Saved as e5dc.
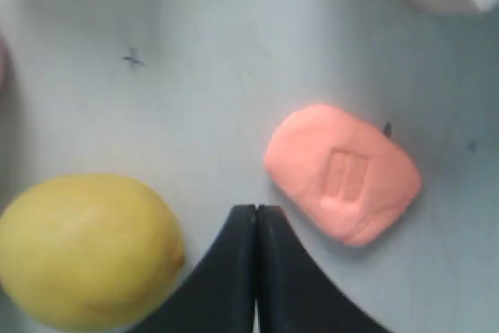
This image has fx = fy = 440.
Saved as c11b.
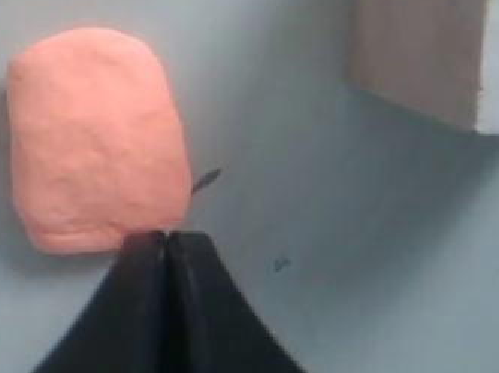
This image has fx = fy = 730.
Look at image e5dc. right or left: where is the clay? right
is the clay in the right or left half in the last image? left
